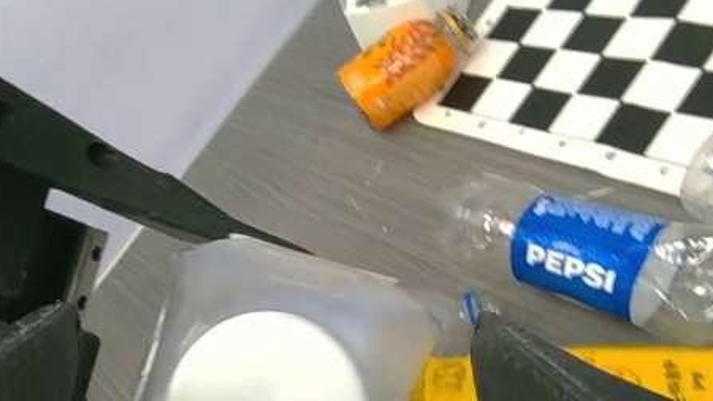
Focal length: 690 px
In a straight line, how far is the bottle located at (683, 279) from the fingertips? Answer: 28.5 cm
How far is the white cap located at (263, 400) from the end effector fingertips? Answer: 2.3 cm
